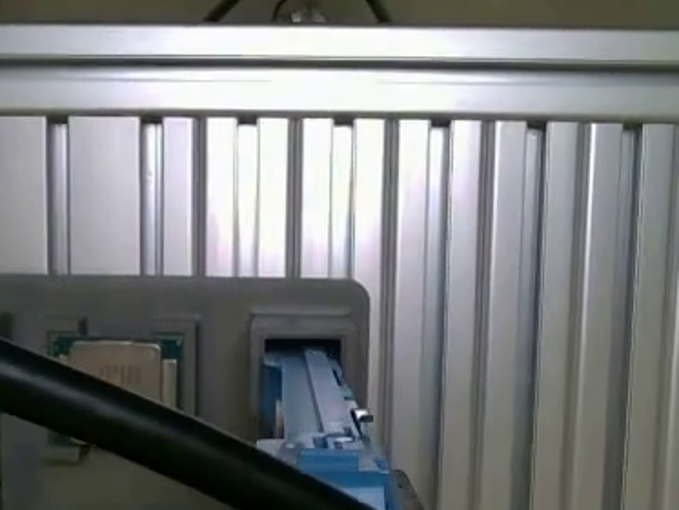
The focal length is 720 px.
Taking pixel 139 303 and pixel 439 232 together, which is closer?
pixel 139 303

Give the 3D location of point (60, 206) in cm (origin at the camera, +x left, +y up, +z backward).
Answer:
(11.8, 2.0, -29.5)

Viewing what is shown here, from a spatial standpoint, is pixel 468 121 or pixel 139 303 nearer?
pixel 139 303

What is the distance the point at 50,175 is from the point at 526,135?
0.202 meters

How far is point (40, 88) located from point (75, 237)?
0.064 meters

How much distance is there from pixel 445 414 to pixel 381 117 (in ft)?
0.421

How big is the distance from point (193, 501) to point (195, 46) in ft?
0.623

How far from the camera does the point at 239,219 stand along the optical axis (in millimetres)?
301

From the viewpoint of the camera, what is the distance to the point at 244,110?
0.301 metres

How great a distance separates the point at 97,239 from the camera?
0.966 feet

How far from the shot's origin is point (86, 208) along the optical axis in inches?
11.60

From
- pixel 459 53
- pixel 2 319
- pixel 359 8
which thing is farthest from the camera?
pixel 359 8

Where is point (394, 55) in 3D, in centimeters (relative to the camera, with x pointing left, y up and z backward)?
(-2.2, 8.2, -30.6)

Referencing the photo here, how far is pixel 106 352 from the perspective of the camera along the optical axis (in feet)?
0.901

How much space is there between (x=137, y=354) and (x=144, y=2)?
3.182 ft

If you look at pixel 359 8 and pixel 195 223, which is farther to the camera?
pixel 359 8

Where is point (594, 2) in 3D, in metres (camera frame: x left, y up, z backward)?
(-0.401, 0.398, -1.203)

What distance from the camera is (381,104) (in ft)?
1.005

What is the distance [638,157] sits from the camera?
1.044 feet

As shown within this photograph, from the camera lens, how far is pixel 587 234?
1.034 feet

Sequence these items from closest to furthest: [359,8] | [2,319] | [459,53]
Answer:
[2,319]
[459,53]
[359,8]

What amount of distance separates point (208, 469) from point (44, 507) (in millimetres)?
253

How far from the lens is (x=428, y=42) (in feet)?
1.006
